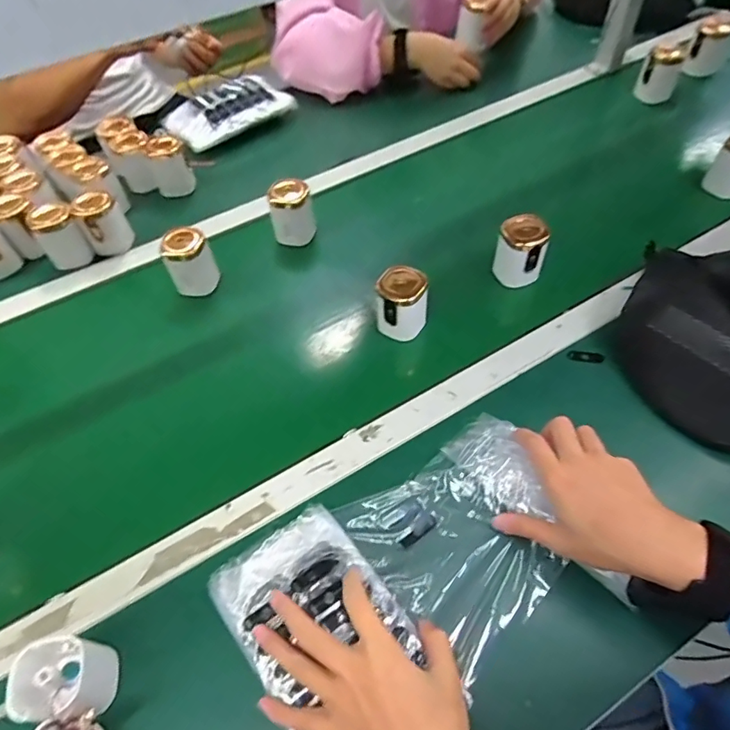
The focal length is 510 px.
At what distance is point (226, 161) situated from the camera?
930 millimetres

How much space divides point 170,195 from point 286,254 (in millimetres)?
250

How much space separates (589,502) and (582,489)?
1.1 cm

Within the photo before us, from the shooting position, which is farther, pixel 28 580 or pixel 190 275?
pixel 190 275

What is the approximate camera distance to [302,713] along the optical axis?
0.367 m

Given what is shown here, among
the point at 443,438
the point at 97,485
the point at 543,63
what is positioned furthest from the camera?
the point at 543,63

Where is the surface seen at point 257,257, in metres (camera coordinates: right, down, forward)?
(-0.154, -0.152, 0.748)

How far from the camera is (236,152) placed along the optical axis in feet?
3.080

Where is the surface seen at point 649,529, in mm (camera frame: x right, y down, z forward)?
(220, 127, 379)

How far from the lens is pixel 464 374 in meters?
0.595

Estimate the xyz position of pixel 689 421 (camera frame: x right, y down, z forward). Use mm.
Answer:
(345, 61, 528)

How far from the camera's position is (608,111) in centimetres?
90.7

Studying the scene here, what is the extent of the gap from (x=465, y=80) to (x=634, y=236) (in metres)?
0.437

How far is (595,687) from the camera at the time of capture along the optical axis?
425 millimetres

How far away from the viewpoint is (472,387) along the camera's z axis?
0.593 m

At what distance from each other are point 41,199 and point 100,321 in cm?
23.1

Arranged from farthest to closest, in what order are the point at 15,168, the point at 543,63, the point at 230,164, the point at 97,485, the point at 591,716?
the point at 543,63 > the point at 230,164 > the point at 15,168 > the point at 97,485 > the point at 591,716

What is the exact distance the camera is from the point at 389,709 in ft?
1.087

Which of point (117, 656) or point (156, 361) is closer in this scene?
point (117, 656)

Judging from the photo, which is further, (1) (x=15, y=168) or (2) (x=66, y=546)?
(1) (x=15, y=168)

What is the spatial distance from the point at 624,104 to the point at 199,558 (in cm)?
99.5

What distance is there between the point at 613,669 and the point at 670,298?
397 mm

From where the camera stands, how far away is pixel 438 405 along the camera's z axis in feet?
1.892
